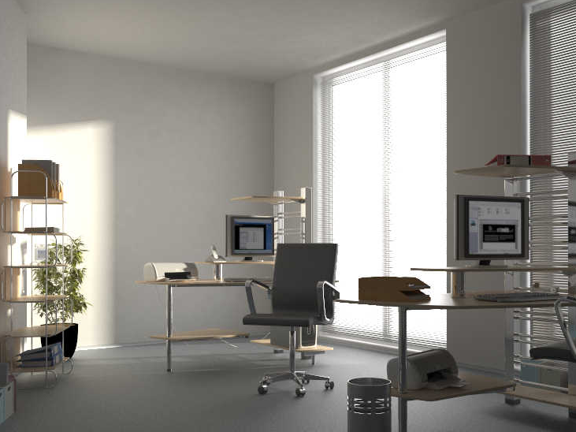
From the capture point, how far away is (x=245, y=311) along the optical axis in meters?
8.12

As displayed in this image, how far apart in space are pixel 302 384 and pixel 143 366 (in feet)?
5.19

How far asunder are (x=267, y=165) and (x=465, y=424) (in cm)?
499

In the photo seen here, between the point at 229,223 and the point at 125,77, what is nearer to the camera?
the point at 229,223

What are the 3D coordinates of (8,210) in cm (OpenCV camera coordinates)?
(-206, -4, 526)

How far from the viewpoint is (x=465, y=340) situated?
19.1 ft

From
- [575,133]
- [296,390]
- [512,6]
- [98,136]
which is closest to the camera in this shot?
[296,390]

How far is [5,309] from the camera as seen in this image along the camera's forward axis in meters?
5.40

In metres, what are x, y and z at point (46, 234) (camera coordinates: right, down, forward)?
(-1.74, 0.14, 5.13)

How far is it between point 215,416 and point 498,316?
8.47 feet

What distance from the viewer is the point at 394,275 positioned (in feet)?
22.0

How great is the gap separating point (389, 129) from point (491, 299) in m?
3.61

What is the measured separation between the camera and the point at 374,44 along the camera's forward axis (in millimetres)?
6844

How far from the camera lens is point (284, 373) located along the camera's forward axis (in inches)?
197

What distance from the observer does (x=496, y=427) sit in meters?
3.80

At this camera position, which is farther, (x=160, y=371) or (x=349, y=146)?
(x=349, y=146)

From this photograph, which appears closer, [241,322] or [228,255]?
[228,255]

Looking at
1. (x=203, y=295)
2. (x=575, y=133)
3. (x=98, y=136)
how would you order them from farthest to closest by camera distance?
(x=203, y=295), (x=98, y=136), (x=575, y=133)

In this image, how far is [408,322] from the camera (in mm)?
6674

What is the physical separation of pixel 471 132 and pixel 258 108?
10.4ft

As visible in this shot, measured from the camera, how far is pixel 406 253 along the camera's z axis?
21.5 feet

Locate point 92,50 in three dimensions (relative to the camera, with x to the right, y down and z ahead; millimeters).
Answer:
(-1949, -1646, 7177)

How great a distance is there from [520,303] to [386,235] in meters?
3.61
